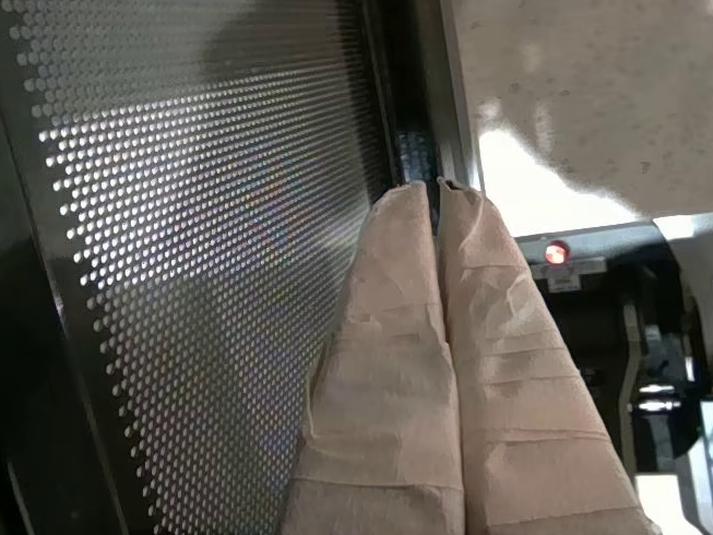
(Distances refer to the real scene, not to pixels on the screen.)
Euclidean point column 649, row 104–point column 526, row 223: 70 mm
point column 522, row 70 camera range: 292 mm
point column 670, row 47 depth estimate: 268 mm
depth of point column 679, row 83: 271 mm
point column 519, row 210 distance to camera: 310 mm
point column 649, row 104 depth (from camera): 277 mm
